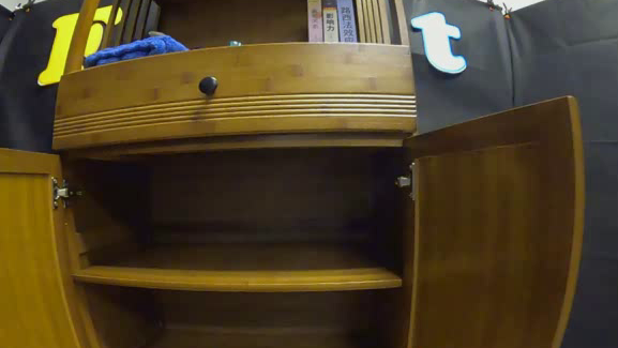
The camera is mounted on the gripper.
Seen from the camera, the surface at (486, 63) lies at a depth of 44.0 inches.
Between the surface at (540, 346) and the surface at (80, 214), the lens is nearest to the surface at (540, 346).
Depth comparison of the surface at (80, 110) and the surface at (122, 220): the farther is the surface at (122, 220).
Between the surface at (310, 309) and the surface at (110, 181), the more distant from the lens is the surface at (310, 309).
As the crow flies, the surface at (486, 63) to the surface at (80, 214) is 53.3 inches.
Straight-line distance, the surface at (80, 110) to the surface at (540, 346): 25.4 inches.
